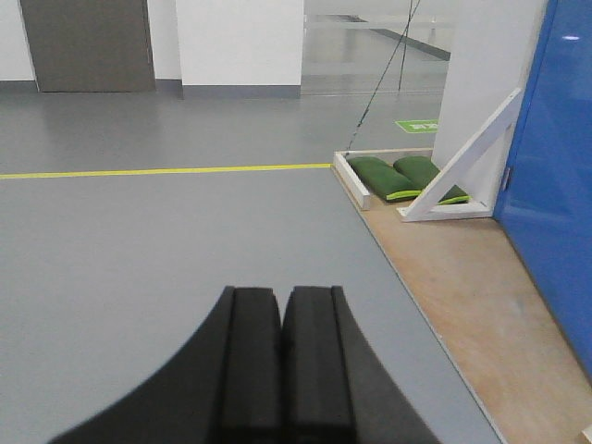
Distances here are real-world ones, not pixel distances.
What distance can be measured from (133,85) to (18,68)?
86.8 cm

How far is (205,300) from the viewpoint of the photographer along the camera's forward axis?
1476mm

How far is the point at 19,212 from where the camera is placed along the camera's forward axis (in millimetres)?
1987

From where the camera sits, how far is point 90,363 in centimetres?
124.6

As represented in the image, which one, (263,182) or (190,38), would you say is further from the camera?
(190,38)

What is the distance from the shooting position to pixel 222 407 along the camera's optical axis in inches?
3.35

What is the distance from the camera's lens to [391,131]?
303.3 cm

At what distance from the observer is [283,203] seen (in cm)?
209.1

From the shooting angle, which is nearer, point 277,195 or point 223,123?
point 277,195

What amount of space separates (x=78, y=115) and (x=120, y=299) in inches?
85.89

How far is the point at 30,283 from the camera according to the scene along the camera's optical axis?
1.551 metres

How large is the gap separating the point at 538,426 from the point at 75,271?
146.2 cm

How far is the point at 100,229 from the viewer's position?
186.3cm

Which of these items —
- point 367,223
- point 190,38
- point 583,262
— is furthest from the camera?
point 190,38

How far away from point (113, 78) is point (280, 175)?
2.148 metres

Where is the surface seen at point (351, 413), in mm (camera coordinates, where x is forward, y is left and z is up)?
(85, -13, -39)

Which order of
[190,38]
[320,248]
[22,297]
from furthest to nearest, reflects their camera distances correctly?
[190,38] → [320,248] → [22,297]

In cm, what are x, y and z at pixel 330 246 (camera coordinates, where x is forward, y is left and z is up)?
(177.4, -18.3, -17.2)

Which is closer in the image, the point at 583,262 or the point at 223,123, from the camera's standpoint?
the point at 583,262

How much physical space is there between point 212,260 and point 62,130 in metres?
1.836

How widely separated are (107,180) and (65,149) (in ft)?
1.891

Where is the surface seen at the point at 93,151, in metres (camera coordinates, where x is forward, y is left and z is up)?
(2.630, 1.084, 0.293)

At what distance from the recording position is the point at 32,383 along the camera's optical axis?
1186 mm
